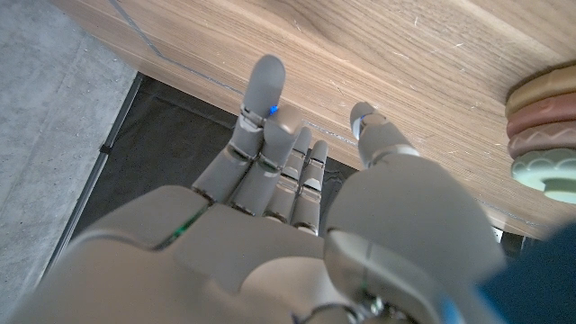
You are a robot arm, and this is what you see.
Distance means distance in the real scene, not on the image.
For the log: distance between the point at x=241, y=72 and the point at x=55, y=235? 31.6 inches
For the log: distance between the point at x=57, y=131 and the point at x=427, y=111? 33.1 inches
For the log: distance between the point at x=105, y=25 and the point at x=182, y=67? 6.0 inches
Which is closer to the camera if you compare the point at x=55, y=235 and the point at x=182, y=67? The point at x=182, y=67
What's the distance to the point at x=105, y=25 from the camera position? 16.4 inches
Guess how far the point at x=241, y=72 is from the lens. 14.5 inches
